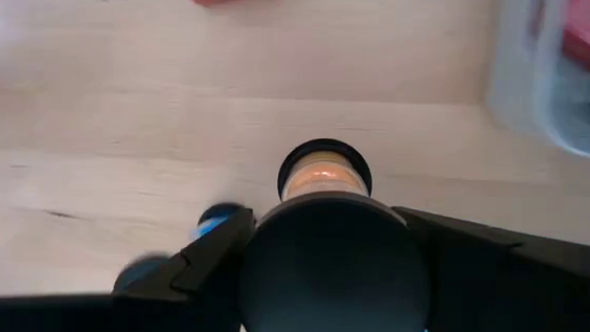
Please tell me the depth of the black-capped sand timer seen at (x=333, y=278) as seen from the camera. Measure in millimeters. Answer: Approx. 76mm
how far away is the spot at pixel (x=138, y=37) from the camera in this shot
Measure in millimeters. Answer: Approx. 239mm
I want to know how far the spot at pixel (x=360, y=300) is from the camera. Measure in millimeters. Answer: Approx. 77mm
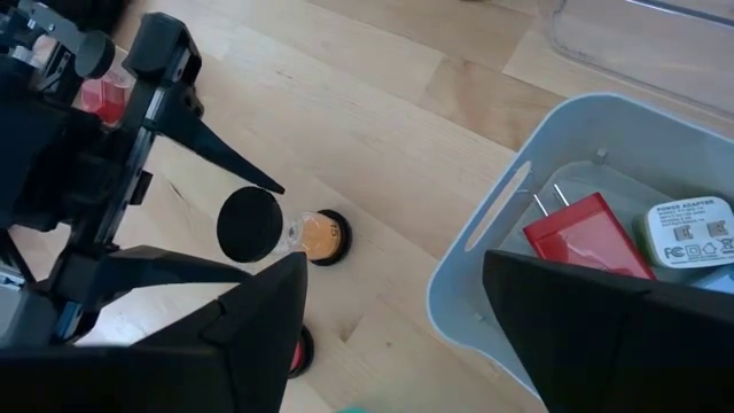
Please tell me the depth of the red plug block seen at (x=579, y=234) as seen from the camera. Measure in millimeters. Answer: Approx. 205mm
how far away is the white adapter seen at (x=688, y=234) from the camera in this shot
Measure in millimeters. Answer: Approx. 175mm
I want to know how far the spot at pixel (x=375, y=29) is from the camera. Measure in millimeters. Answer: Approx. 326mm
